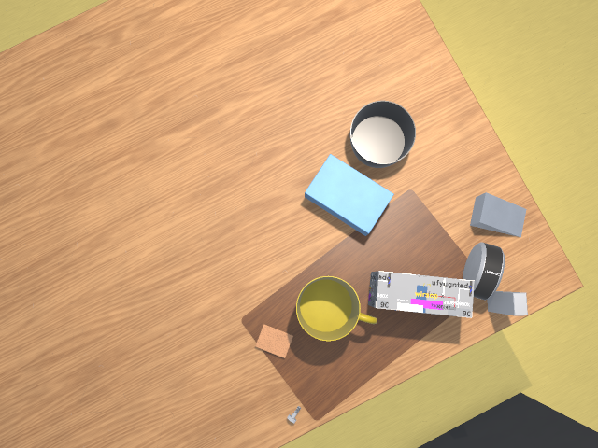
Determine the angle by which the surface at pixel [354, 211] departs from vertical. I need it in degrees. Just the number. 90
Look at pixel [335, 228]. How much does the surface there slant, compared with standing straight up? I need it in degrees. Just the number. 90
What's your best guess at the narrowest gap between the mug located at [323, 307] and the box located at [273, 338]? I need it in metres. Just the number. 0.028
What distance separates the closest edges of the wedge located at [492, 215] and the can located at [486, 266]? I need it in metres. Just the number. 0.029
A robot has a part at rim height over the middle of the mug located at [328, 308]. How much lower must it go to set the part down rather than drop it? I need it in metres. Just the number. 0.084
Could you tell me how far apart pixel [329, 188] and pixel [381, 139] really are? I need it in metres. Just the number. 0.135
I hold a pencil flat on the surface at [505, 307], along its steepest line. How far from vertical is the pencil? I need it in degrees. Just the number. 0
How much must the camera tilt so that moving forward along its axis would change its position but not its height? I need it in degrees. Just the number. 84
